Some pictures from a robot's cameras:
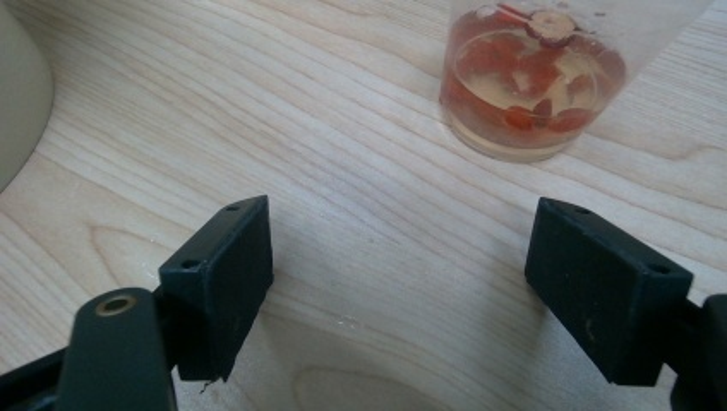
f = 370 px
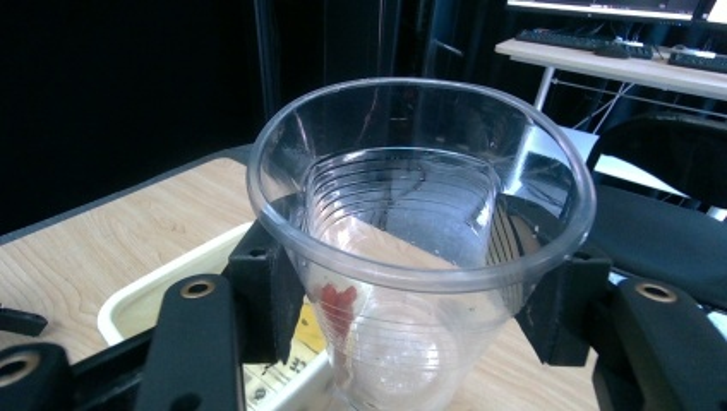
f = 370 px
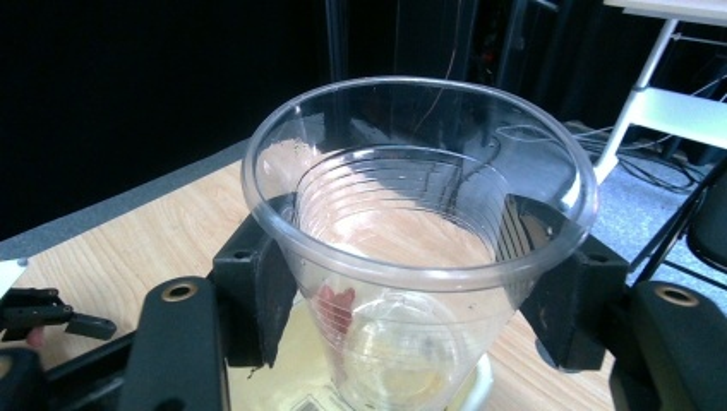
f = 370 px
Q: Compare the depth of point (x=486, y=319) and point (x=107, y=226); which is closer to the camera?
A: point (x=486, y=319)
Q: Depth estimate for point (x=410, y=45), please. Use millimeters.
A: 1363
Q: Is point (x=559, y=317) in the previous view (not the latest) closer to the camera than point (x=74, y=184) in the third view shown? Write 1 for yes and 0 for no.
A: 1
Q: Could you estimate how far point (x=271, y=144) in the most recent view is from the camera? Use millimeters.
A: 91
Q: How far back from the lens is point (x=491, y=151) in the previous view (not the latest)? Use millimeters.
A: 120
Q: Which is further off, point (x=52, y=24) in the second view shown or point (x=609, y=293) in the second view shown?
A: point (x=52, y=24) in the second view shown
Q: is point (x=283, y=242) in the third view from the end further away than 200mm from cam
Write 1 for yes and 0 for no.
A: 0
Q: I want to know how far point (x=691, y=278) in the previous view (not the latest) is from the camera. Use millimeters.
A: 785
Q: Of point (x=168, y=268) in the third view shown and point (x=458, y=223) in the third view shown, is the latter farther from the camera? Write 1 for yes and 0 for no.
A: 0
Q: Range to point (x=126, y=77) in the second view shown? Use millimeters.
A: 1338
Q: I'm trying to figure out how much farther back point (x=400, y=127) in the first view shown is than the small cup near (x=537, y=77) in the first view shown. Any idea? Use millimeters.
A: 40
